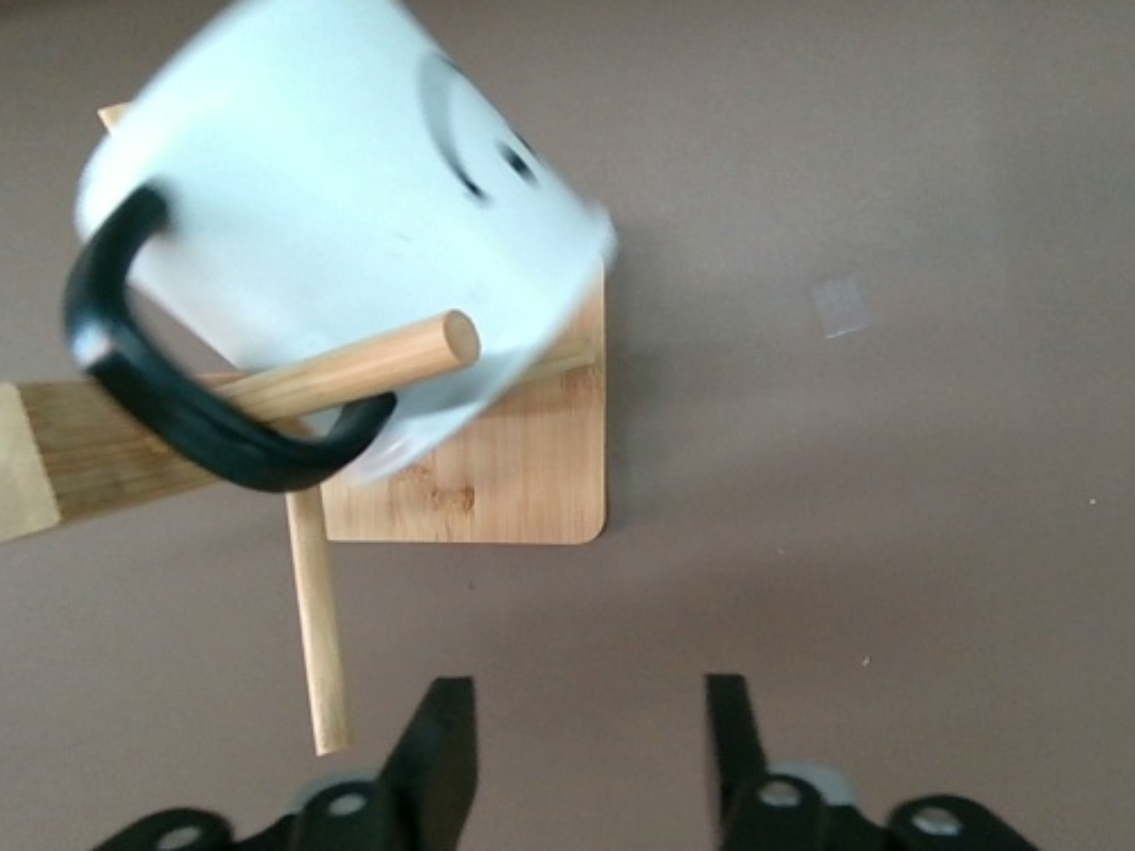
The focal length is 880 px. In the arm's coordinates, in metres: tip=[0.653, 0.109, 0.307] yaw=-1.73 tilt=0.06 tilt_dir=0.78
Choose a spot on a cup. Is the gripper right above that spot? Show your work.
Cup: at (346, 203)
Spot straight below the gripper: (657, 476)
Offset right in the picture ≈ -0.047 m
Offset up in the picture ≈ 0.100 m
Picture right, in the arm's axes = (cos(yaw), sin(yaw)) = (cos(-1.73), sin(-1.73)) = (-0.159, -0.987)
Picture up, in the arm's axes = (-sin(yaw), cos(yaw)) = (0.987, -0.159)
Move = offset right · picture right + offset up · picture up = -0.047 · (-0.159, -0.987) + 0.100 · (0.987, -0.159) = (0.106, 0.030) m
New position = tip + move = (0.653, 0.109) + (0.106, 0.030) = (0.759, 0.139) m
Distance to move = √(0.106² + 0.030²) = 0.110 m
Lined up (within 0.02 m)? 0.110 ≥ 0.02, so no
